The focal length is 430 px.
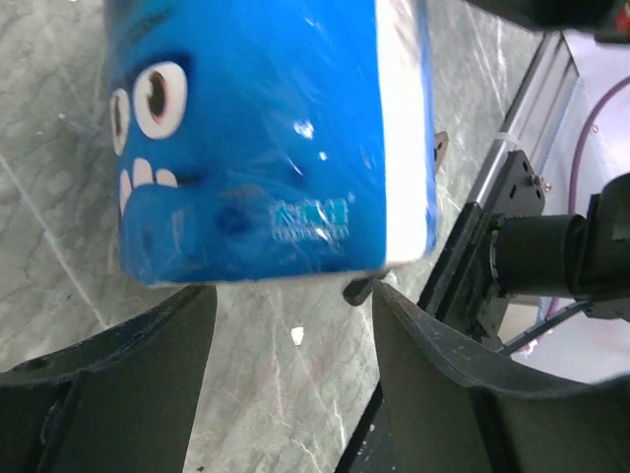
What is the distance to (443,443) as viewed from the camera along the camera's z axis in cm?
7.4

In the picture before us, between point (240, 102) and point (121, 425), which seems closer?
point (121, 425)

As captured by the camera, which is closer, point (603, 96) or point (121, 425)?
point (121, 425)

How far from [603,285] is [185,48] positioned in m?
0.279

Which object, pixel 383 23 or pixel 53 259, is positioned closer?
pixel 383 23

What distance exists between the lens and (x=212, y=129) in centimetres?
10.1

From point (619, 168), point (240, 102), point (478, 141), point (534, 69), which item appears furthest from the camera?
point (619, 168)

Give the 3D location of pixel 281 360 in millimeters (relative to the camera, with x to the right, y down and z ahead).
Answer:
(-18, 65, 222)

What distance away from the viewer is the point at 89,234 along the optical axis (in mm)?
165

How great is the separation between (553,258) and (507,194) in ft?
0.272

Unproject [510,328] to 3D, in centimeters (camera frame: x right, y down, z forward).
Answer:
(16.6, 7.8, 36.2)

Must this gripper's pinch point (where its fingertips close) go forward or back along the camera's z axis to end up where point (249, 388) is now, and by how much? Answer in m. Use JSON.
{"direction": "forward", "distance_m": 0.060}

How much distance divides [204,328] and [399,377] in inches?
2.40

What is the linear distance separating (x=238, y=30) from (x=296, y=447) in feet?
0.676

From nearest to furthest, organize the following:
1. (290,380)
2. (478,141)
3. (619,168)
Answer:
(290,380), (478,141), (619,168)

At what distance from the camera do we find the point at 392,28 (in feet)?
0.366

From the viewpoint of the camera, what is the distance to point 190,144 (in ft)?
0.336

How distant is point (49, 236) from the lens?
0.514 ft

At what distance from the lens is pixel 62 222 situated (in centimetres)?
15.9

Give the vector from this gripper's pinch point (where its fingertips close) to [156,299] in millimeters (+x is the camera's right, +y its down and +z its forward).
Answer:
(-61, 9, 33)

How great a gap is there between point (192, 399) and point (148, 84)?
0.085 m

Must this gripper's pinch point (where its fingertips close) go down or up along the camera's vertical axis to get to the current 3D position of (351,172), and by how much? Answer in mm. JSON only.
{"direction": "up", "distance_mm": 34}

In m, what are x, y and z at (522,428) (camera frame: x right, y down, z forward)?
(0.025, 0.023, 0.050)

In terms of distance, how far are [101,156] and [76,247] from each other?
3.8cm

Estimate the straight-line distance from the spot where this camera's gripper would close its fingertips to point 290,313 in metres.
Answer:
0.081

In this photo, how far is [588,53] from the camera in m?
0.474

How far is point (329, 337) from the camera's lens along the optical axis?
0.798 feet
